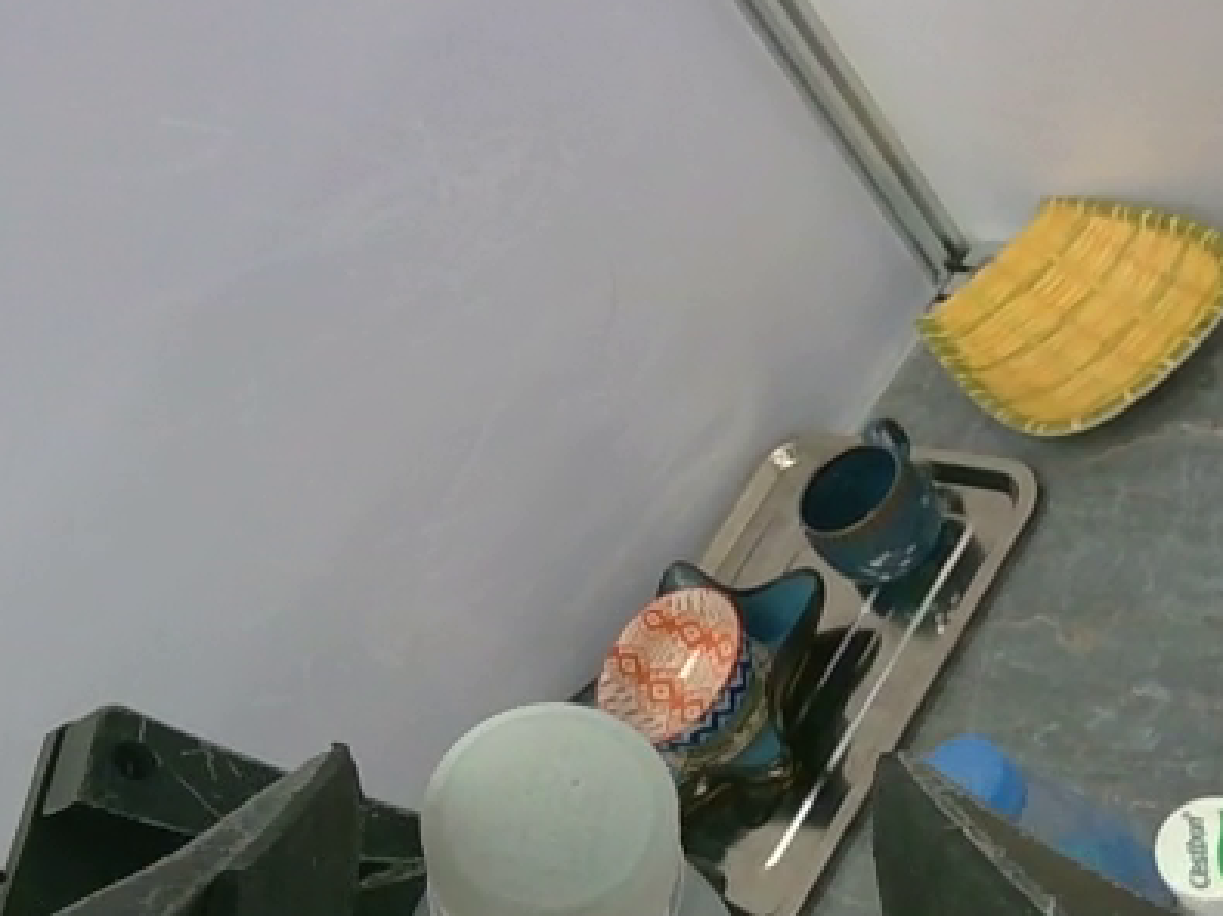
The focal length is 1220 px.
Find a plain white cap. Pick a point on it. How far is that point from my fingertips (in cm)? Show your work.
Where the fingertips would meet: at (616, 781), depth ≈ 14.9 cm
Plain white cap: at (552, 809), depth ≈ 15.0 cm
Forward = object depth - fingertip depth = 15.0 - 14.9 = 0.1 cm
Right of the fingertips ≈ -0.8 cm
Down from the fingertips ≈ 0.4 cm
Total distance = √(forward² + right² + down²) = √(0.1² + (-0.8)² + 0.4²) = 0.9 cm
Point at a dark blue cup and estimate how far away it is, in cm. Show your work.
Location: (874, 518)
Edge pixels: (839, 456), (906, 574)
Size in pixels = √((906 - 839)² + (574 - 456)²) = 136 px
Physical size ≈ 9.0 cm
Distance = focal length × physical size / size in pixels = 1220 × 9.0 / 136 = 80.7 cm
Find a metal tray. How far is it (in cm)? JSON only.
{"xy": [880, 648], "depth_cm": 76.7}
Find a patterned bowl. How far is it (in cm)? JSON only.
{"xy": [676, 679], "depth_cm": 78.9}
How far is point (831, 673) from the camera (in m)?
0.783
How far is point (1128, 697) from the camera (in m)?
0.639
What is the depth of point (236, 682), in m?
0.769
